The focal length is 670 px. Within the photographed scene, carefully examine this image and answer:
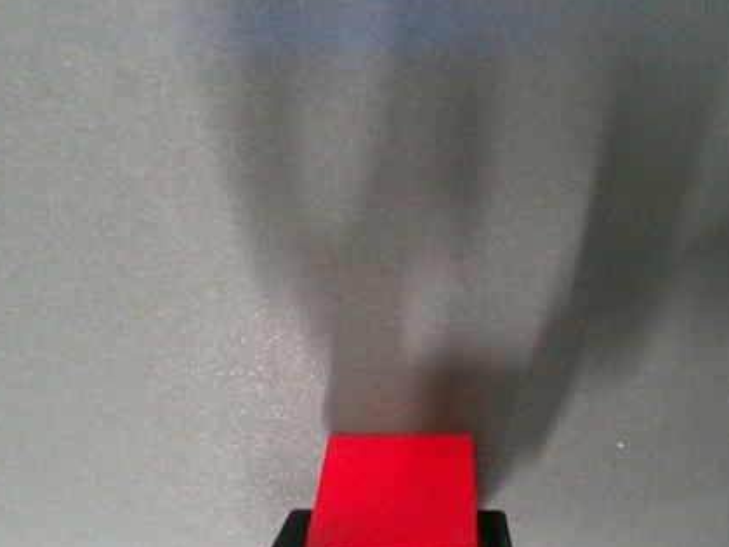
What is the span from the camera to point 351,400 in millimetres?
160

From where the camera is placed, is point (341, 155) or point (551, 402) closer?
point (341, 155)

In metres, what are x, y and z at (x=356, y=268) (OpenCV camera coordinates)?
(-0.001, -0.001, 0.142)

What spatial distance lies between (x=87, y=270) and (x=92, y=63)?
45mm

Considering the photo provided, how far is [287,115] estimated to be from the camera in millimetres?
128

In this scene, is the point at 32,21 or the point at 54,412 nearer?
the point at 32,21

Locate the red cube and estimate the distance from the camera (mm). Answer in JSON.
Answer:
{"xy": [396, 537], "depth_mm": 139}

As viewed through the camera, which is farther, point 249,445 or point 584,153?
point 249,445

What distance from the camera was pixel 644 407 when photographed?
15.1 cm

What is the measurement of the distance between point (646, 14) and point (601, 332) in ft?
0.21

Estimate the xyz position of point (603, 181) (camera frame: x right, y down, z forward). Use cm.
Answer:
(4.6, -1.8, 12.7)

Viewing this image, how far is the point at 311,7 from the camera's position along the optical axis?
0.12 metres

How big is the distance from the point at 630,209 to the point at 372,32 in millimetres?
59

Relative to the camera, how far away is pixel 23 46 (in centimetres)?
12.8

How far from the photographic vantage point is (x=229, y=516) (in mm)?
186

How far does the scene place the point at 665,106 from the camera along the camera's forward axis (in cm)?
11.8

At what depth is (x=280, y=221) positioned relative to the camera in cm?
13.9
